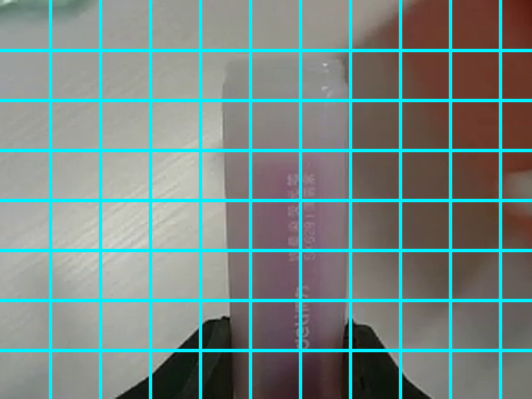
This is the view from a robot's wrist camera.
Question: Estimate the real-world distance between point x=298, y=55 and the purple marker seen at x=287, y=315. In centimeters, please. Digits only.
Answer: 26.1

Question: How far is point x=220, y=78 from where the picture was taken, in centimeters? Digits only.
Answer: 35.6

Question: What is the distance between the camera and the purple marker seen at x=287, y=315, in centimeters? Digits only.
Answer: 13.5

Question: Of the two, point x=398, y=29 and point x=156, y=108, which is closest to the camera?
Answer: point x=398, y=29

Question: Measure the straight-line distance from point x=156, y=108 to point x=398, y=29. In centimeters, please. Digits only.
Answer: 12.1

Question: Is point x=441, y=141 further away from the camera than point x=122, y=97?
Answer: yes

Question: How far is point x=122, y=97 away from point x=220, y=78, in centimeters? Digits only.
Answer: 5.1

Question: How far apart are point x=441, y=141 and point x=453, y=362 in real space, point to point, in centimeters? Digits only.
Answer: 12.8

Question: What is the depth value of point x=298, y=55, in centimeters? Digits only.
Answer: 37.6

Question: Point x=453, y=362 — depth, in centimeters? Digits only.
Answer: 37.7

